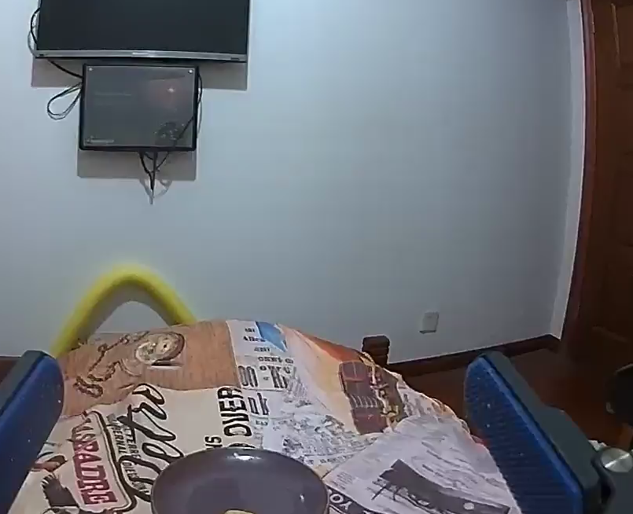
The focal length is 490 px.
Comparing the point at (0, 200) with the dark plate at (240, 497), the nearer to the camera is the dark plate at (240, 497).
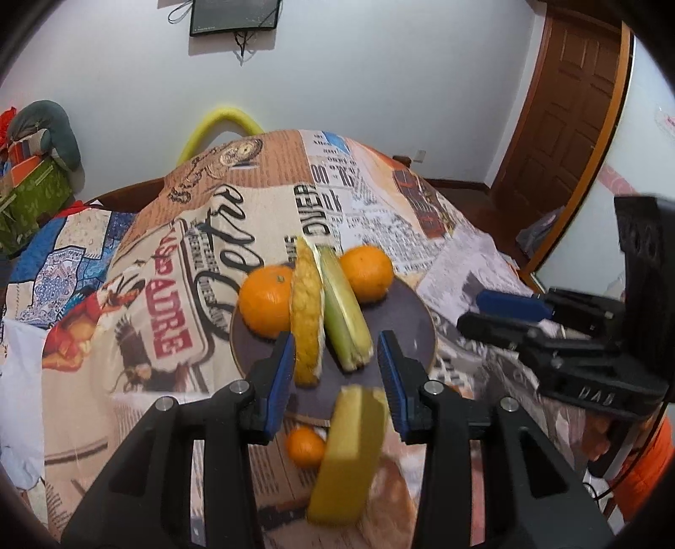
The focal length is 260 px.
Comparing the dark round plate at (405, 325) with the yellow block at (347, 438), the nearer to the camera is the yellow block.
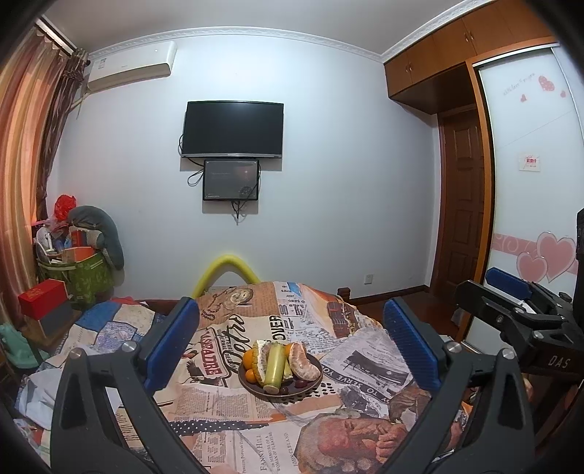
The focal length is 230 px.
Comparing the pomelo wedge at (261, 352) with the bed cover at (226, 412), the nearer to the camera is the bed cover.
